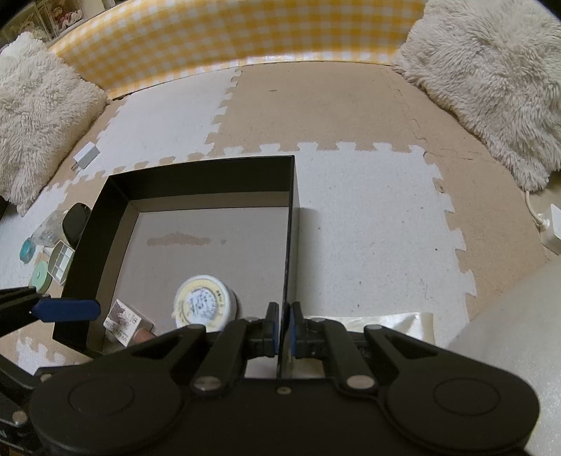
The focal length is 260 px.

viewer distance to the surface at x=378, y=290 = 21cm.
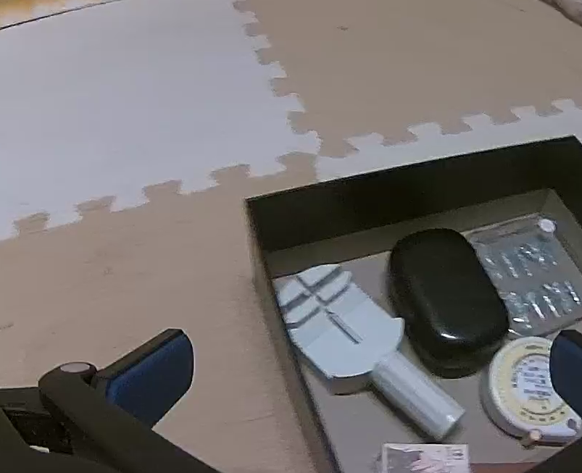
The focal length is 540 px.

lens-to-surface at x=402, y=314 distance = 27cm.
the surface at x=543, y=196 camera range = 32cm.
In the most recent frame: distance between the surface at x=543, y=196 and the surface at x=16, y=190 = 36cm.
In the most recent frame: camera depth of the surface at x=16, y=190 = 35cm.
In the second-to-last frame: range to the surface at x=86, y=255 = 20cm.
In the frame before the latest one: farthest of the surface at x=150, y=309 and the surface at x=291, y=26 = The surface at x=291, y=26.
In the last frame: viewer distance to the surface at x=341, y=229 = 29cm.
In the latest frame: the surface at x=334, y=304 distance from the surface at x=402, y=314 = 4cm.
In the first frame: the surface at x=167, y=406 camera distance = 4cm.
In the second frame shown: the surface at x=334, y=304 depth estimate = 28cm.
